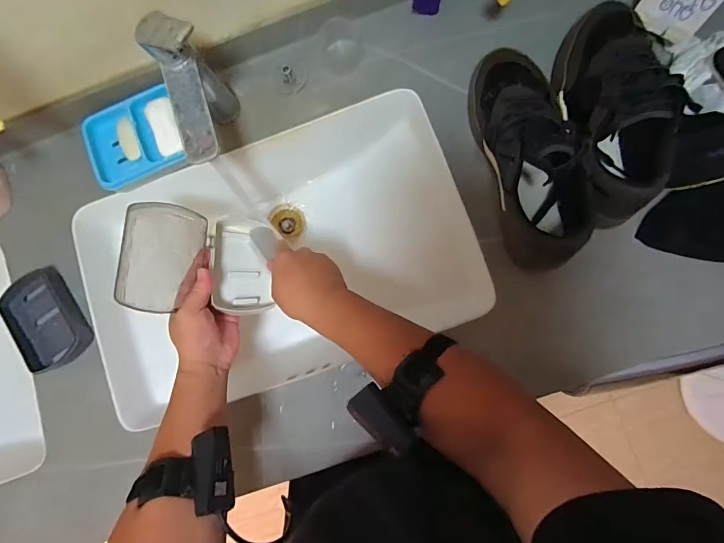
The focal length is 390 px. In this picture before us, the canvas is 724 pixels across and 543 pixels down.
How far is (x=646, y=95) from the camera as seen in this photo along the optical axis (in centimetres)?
40.0

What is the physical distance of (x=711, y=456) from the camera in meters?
1.313

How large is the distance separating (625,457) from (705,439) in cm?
34.1

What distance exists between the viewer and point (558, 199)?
482mm

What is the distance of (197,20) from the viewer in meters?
0.506

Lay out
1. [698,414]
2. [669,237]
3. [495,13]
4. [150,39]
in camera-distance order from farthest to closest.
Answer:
1. [698,414]
2. [495,13]
3. [669,237]
4. [150,39]

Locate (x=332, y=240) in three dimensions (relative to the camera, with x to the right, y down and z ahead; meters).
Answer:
(-0.054, -0.056, 0.708)

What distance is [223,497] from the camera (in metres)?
0.350

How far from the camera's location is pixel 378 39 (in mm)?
554

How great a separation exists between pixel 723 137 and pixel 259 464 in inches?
27.66

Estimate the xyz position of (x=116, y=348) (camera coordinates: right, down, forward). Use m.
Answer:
(-0.363, 0.114, 0.579)

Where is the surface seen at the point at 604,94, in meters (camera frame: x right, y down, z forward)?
(0.271, -0.199, 0.426)

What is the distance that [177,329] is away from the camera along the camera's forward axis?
46.0 cm

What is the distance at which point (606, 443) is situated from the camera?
1608 mm

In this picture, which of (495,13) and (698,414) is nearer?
(495,13)

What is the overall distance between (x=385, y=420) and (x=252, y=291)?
29.0 centimetres

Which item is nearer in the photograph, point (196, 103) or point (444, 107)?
point (196, 103)

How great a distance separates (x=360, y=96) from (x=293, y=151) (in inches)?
6.47

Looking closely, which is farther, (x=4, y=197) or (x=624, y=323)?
(x=4, y=197)

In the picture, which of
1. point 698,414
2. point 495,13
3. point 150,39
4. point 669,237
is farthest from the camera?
point 698,414

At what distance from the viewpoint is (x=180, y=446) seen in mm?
394

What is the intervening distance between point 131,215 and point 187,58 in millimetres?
199

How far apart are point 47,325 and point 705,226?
0.918 meters
